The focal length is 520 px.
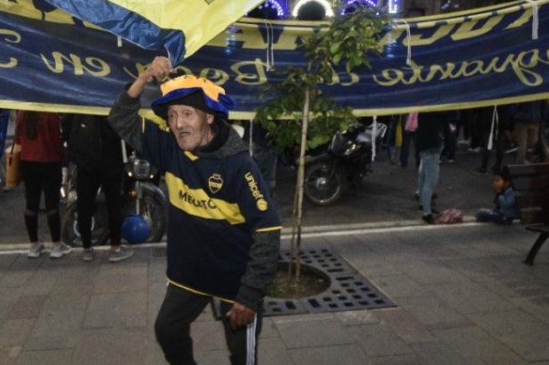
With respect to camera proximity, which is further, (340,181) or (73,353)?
(340,181)

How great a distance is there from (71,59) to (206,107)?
2055 mm

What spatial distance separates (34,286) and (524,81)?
5122 millimetres

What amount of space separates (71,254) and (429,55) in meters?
4.32

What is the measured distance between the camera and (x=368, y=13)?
4.58 meters

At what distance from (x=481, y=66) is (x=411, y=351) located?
111 inches

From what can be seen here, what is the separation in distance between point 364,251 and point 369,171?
3.52 metres

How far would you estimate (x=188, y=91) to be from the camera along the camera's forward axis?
2596 mm

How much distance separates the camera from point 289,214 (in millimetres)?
7711

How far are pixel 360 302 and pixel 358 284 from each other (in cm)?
37

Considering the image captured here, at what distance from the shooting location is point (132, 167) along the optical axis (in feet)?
19.8

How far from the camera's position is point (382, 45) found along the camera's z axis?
4.80 m

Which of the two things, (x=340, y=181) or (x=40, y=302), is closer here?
(x=40, y=302)

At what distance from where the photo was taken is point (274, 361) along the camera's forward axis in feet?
12.9

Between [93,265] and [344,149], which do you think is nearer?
[93,265]

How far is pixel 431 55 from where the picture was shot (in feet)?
17.3

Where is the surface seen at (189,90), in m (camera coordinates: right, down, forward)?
(-0.44, -0.47, 2.59)

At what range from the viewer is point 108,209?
18.0 ft

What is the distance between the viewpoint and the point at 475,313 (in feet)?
15.7

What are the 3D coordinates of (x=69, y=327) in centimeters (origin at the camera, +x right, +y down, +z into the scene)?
(-166, 117, 416)

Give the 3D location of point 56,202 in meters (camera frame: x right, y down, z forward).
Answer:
(-2.38, 0.23, 5.44)

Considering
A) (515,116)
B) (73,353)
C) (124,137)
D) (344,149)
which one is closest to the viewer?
(124,137)

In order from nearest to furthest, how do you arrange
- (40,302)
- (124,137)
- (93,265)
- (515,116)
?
1. (124,137)
2. (40,302)
3. (93,265)
4. (515,116)
